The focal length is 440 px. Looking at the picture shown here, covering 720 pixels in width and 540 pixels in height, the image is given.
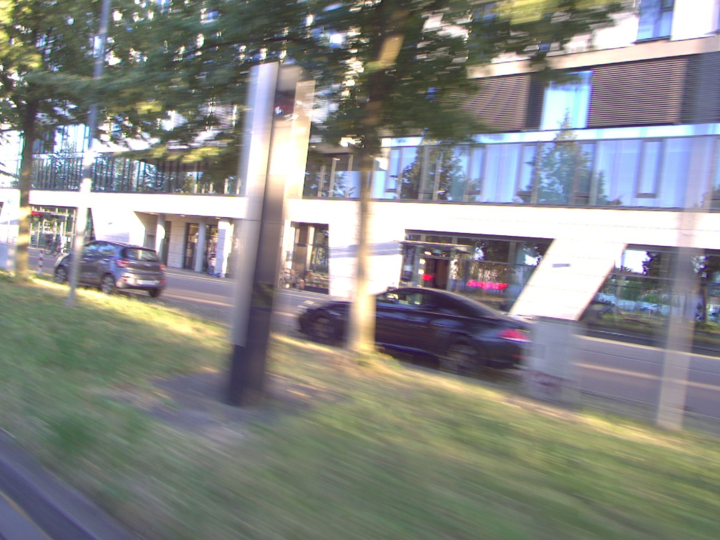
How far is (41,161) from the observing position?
1434 inches

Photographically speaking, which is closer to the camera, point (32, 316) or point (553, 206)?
point (32, 316)

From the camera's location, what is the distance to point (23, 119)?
34.8 feet

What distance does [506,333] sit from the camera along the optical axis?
23.9 feet

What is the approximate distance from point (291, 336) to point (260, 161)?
18.6ft

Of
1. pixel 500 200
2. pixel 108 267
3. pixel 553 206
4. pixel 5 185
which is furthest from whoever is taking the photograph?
pixel 5 185

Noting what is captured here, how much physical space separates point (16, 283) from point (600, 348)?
16.0m

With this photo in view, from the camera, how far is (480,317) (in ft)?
24.6

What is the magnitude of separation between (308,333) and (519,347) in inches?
155

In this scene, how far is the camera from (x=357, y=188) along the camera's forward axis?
20.6ft

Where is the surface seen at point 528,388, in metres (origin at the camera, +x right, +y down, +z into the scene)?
(2.33, 1.57, 6.18)

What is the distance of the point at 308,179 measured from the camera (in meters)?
23.4

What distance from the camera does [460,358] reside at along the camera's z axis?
741cm

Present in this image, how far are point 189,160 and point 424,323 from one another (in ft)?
15.0

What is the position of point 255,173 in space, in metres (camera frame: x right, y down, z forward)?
(-0.94, -0.84, 4.01)

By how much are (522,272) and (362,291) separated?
1365 cm

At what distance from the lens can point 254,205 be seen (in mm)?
3962

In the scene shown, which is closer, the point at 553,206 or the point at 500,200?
the point at 553,206

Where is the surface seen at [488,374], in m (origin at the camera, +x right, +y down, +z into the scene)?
(2.32, 1.82, 8.07)

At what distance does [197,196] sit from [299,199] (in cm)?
778

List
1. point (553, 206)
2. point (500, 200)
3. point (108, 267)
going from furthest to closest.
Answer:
point (500, 200), point (553, 206), point (108, 267)

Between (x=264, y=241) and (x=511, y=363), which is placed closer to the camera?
(x=264, y=241)

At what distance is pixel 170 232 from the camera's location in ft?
102
